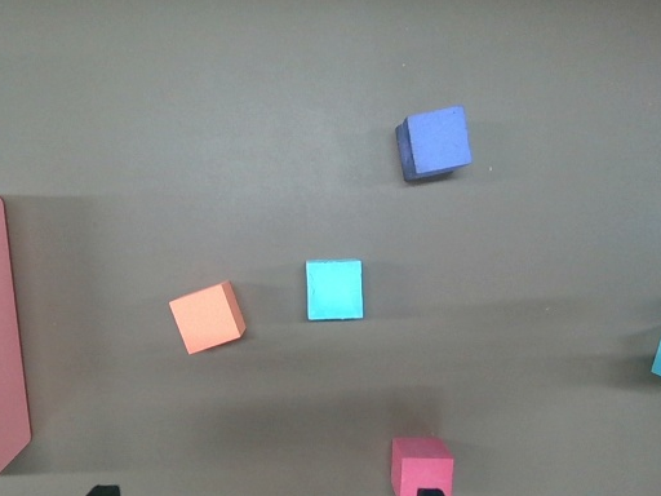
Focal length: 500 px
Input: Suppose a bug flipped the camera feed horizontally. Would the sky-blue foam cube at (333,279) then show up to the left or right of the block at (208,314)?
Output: Left
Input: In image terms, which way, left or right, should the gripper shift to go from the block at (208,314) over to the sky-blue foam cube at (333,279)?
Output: Right
